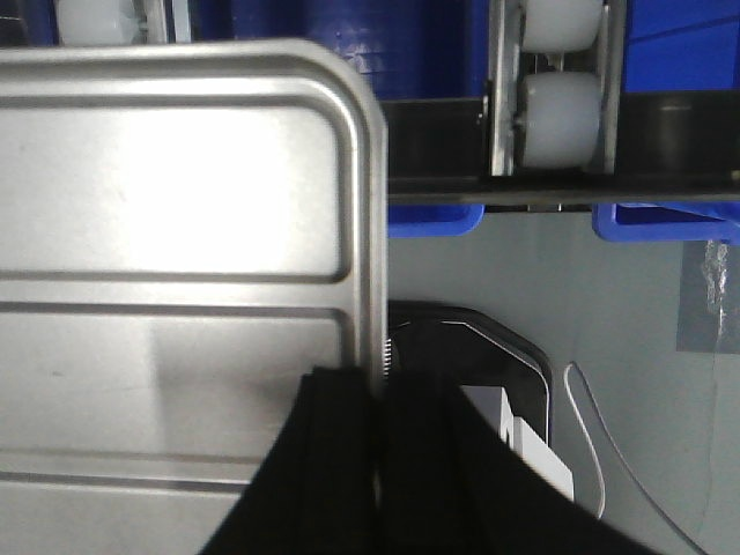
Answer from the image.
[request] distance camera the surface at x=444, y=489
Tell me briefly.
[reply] Roughly 8.1 cm from the viewpoint.
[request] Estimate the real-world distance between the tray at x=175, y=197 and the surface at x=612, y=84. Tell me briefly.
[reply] roughly 13.4 cm
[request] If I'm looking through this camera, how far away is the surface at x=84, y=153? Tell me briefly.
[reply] Depth: 12.6 cm.
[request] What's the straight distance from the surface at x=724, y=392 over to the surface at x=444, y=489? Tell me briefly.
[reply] approx 104.3 cm
